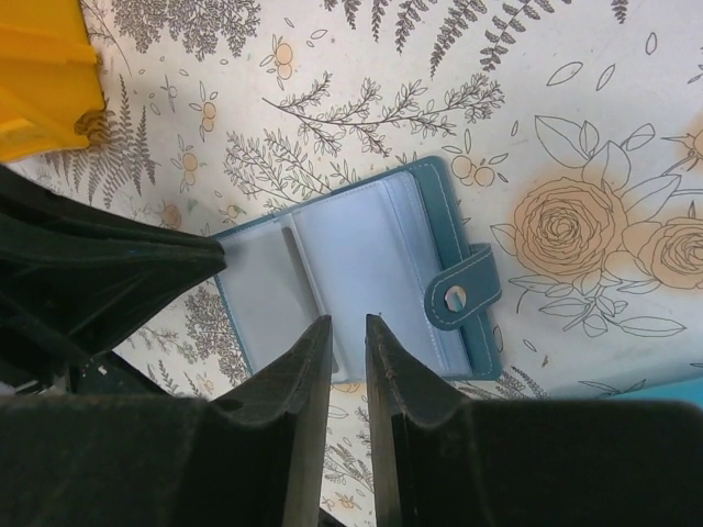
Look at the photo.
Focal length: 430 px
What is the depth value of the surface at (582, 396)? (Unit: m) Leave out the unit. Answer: 0.189
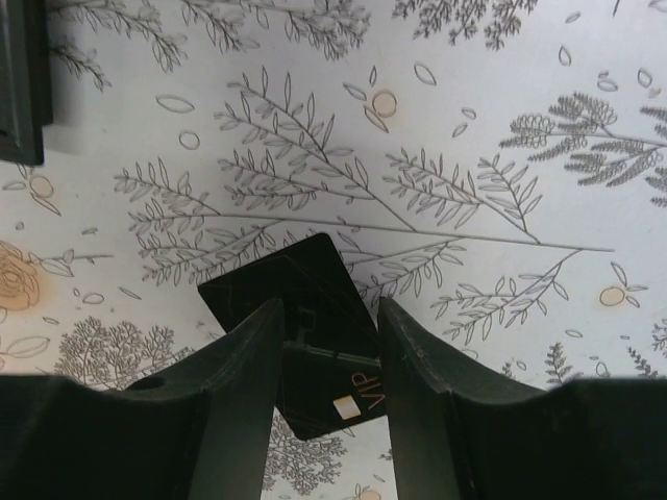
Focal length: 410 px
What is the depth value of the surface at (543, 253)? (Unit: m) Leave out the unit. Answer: 0.141
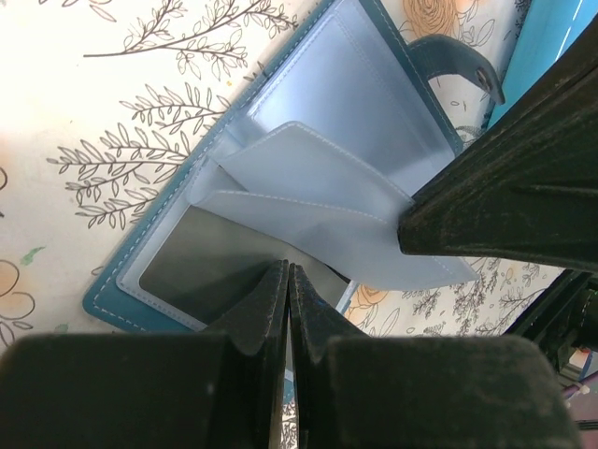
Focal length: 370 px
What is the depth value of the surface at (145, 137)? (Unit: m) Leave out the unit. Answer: 0.121
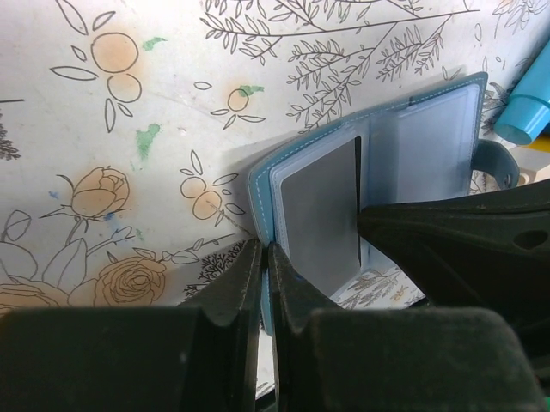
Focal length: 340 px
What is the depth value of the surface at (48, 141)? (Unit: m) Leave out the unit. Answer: 0.097
